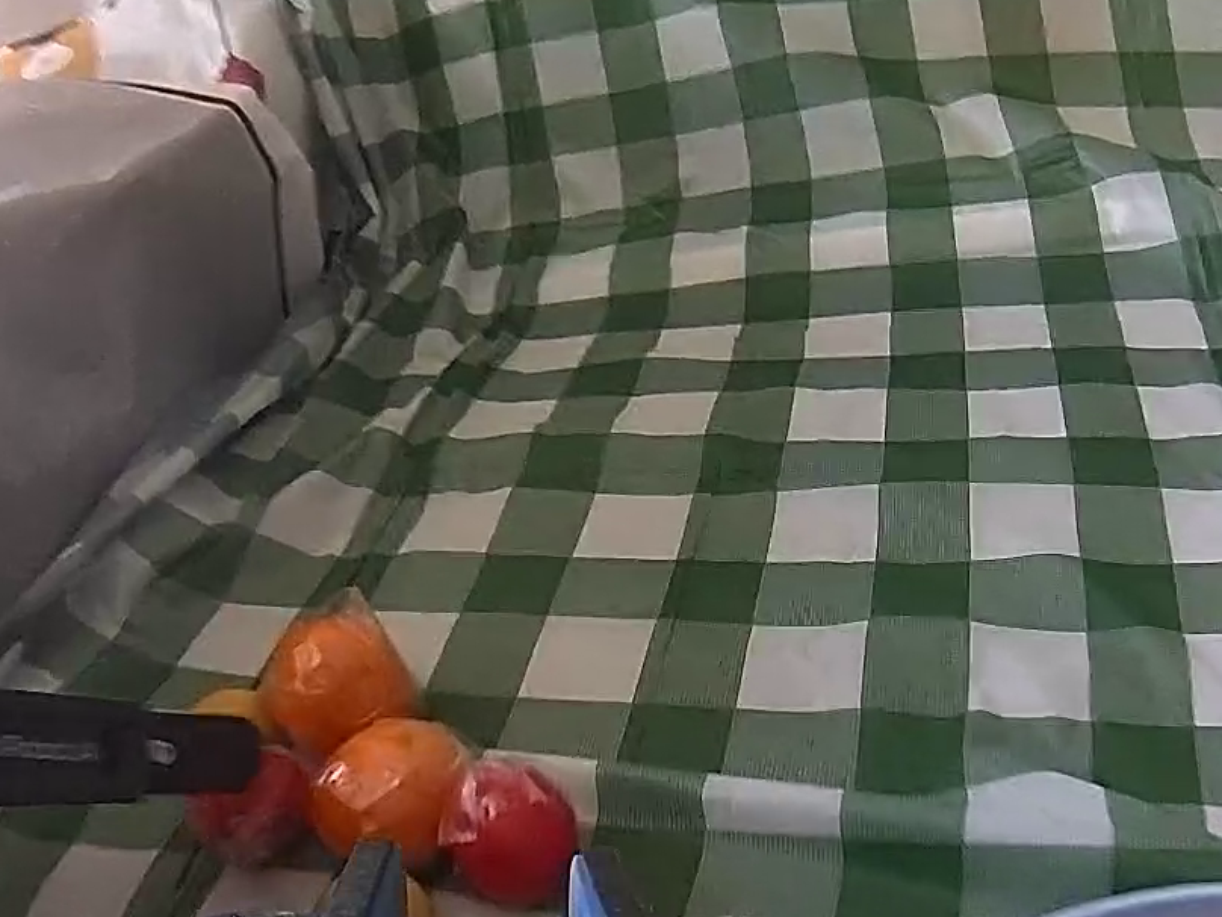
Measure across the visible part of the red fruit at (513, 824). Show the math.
Real size ≈ 3.3 cm
Opposite edges: (488, 900), (532, 768)
Apparent size = √((532 − 488)² + (900 − 768)²) = 139 px
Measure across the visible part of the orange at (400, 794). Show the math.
Real size ≈ 3.2 cm
Opposite edges: (321, 769), (445, 808)
Apparent size = √((445 − 321)² + (808 − 769)²) = 130 px
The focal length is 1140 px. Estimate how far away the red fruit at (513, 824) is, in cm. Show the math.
Depth = focal length × real size ÷ apparent size = 1140 × 3.3 ÷ 139 = 27.1 cm
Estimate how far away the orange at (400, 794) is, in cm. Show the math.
Depth = focal length × real size ÷ apparent size = 1140 × 3.2 ÷ 130 = 28.1 cm
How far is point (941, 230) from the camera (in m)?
0.429
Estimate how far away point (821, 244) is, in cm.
45.2
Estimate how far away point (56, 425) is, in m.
0.383
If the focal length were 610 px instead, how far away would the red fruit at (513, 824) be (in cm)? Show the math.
Depth = focal length × real size ÷ apparent size = 610 × 3.3 ÷ 139 = 14.5 cm
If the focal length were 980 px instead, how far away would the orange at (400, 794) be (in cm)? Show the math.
Depth = focal length × real size ÷ apparent size = 980 × 3.2 ÷ 130 = 24.1 cm
